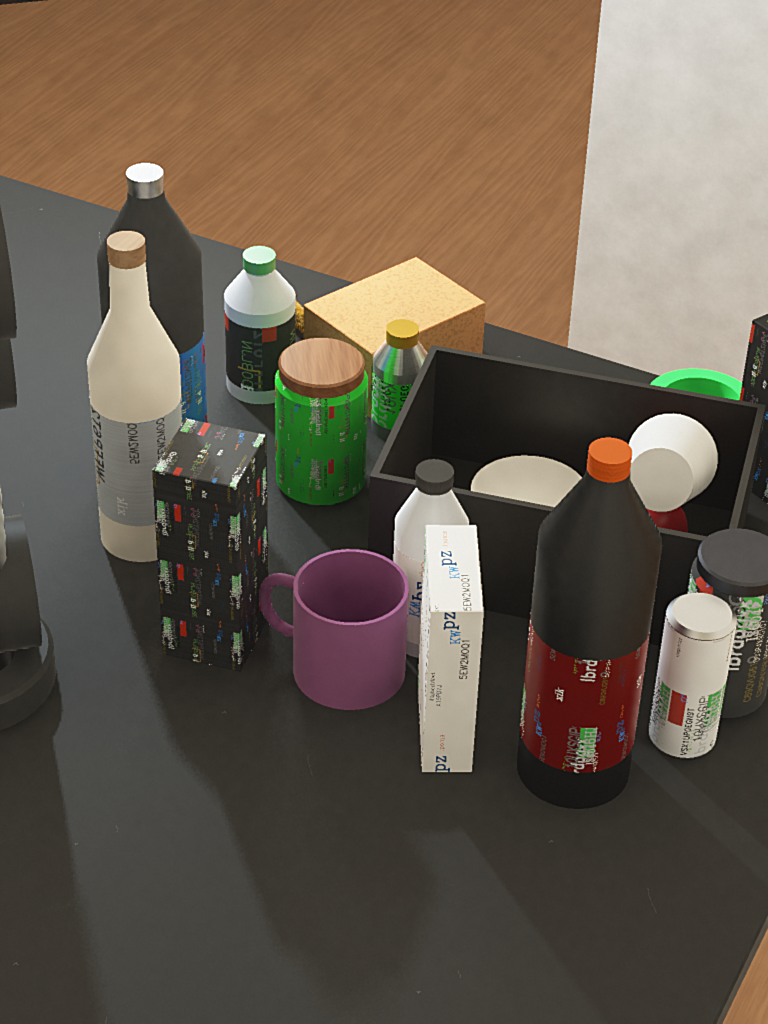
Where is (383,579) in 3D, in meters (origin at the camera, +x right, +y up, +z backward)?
(0.000, -0.055, -1.668)

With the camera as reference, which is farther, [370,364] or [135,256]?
[370,364]

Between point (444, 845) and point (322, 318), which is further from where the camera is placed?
point (322, 318)

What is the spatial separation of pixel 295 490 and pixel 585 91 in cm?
282.5

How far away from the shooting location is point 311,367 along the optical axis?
1.79 metres

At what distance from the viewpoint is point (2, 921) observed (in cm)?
147.4

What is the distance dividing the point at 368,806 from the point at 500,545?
26.0 cm

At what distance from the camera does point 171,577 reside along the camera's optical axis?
163.7cm

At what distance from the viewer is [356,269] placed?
388.8 centimetres

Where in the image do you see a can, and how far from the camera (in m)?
(692, 674), 1.555 m

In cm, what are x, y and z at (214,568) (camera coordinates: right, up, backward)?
(-13.3, -4.4, -161.7)

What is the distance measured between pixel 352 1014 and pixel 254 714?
302mm

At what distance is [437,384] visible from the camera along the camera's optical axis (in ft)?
6.10

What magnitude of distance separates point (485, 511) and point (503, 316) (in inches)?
83.83

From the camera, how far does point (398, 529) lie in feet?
5.37

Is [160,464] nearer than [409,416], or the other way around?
[160,464]

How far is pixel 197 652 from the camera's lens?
1681mm

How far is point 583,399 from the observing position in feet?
5.99
